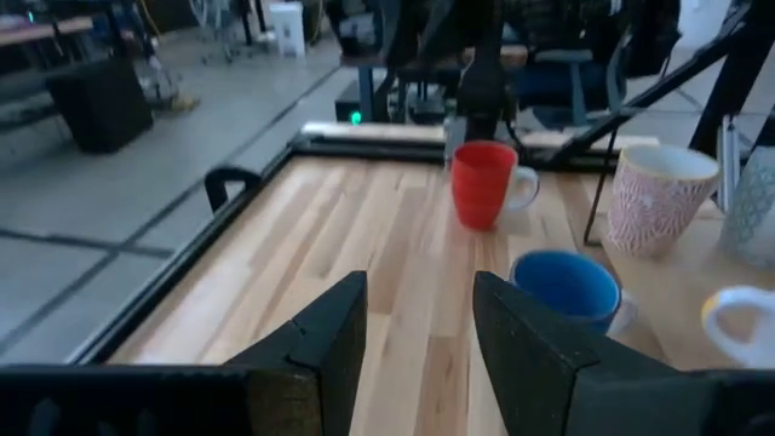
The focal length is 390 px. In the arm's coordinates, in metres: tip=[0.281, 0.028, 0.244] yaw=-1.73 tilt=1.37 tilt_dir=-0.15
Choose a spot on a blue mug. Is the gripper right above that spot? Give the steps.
Blue mug: pixel (568, 288)
Where the gripper would land: below the image
Offset right in the image ≈ 0.149 m
Offset up in the image ≈ 0.196 m
Image right, in the arm's axes = (cos(yaw), sin(yaw)) = (cos(-1.73), sin(-1.73)) = (-0.159, -0.987)
Image up, in the arm's axes = (-sin(yaw), cos(yaw)) = (0.987, -0.159)
Move = offset right · image right + offset up · image up = 0.149 · (-0.159, -0.987) + 0.196 · (0.987, -0.159) = (0.170, -0.178) m
New position = tip + move = (0.281, 0.028) + (0.170, -0.178) = (0.451, -0.150) m
Length of the move = √(0.170² + (-0.178)²) = 0.246 m
Lined up (within 0.02 m)? 0.246 ≥ 0.02, so no
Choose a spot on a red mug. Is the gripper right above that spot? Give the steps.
Red mug: pixel (484, 182)
Where the gripper would land: below the image
Offset right in the image ≈ 0.105 m
Offset up in the image ≈ 0.375 m
Image right, in the arm's axes = (cos(yaw), sin(yaw)) = (cos(-1.73), sin(-1.73)) = (-0.159, -0.987)
Image up, in the arm's axes = (-sin(yaw), cos(yaw)) = (0.987, -0.159)
Move = offset right · image right + offset up · image up = 0.105 · (-0.159, -0.987) + 0.375 · (0.987, -0.159) = (0.353, -0.163) m
New position = tip + move = (0.281, 0.028) + (0.353, -0.163) = (0.634, -0.135) m
Length of the move = √(0.353² + (-0.163)²) = 0.389 m
Lined up (within 0.02 m)? 0.389 ≥ 0.02, so no
